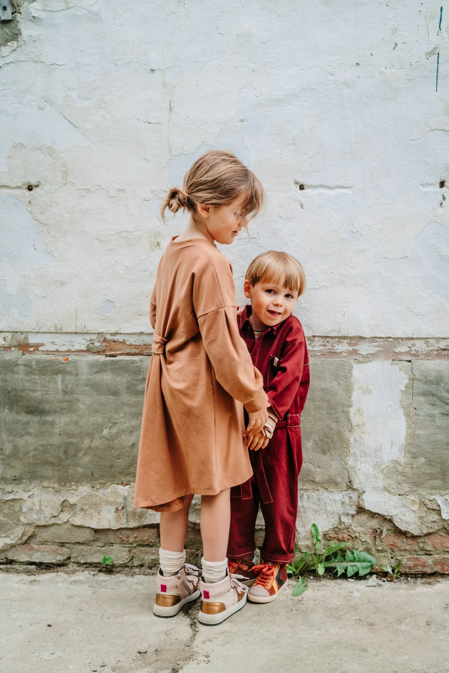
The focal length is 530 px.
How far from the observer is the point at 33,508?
2451mm

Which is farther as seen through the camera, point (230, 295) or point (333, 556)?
point (333, 556)

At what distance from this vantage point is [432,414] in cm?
232

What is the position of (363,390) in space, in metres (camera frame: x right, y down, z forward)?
(0.61, 0.24, 2.33)

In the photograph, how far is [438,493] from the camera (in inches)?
91.9

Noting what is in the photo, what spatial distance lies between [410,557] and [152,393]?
1.39 metres

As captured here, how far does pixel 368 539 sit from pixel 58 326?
5.54ft

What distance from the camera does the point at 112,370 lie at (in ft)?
7.84

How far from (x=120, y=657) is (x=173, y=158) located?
6.29 ft

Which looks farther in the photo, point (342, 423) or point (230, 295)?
point (342, 423)

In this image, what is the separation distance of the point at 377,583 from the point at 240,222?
1633 millimetres

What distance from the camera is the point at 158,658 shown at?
1766 mm

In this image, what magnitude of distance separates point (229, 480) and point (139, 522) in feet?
2.24

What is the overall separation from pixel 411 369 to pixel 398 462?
41 centimetres

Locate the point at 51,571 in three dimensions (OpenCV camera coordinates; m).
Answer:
(-0.79, 1.07, 2.43)

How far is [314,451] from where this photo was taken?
7.72 ft

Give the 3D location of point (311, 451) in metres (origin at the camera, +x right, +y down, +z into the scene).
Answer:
(0.39, 0.51, 2.36)

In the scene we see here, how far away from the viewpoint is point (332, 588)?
224cm

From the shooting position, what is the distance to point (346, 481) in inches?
92.8

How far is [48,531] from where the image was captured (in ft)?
8.10

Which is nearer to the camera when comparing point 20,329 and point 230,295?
point 230,295
